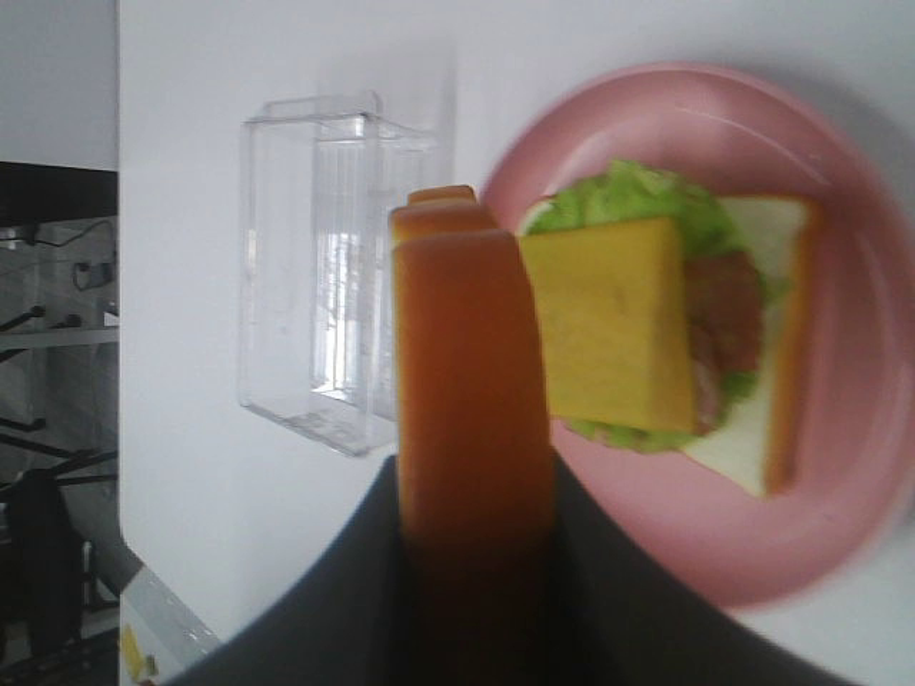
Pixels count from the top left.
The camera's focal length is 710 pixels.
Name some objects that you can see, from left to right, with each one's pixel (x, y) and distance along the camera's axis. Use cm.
clear plastic container: [323, 176], 47.9 cm
sandwich: [674, 313], 26.2 cm
pink plate: [726, 130], 27.7 cm

